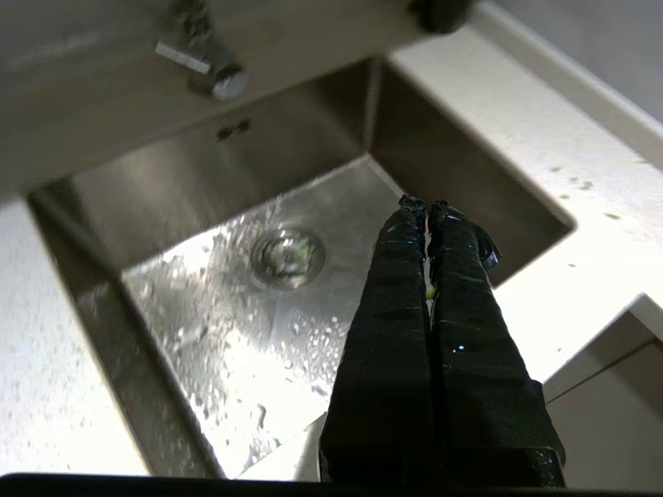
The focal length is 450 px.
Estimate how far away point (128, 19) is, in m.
0.534
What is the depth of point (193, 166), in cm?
61.7
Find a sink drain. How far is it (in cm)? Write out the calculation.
Position in the image: (286, 250)
Edges: (252, 251), (322, 264)
Size in pixels = √((322 − 252)² + (264 − 251)²) = 71 px
True size ≈ 11.4 cm
Distance from the camera = focal length × true size ÷ size in pixels = 450 × 11.4 ÷ 71 = 72.3 cm
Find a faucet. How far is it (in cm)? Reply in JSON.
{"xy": [195, 49], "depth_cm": 51.9}
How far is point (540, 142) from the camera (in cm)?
60.4
